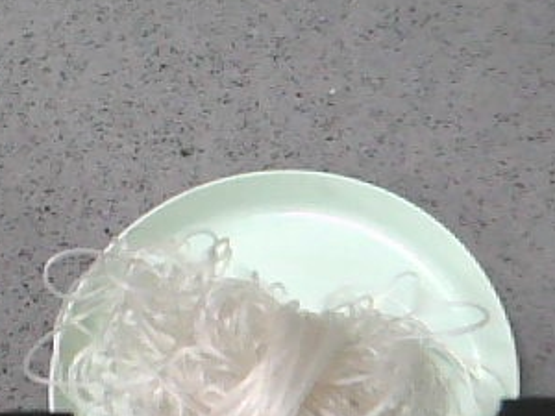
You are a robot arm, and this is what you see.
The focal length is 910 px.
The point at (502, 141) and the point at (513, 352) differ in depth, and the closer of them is the point at (513, 352).
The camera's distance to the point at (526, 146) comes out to forty-three centimetres.
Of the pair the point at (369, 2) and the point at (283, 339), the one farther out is the point at (369, 2).
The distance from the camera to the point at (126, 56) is forty-seven centimetres.
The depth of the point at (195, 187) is forty-three centimetres.
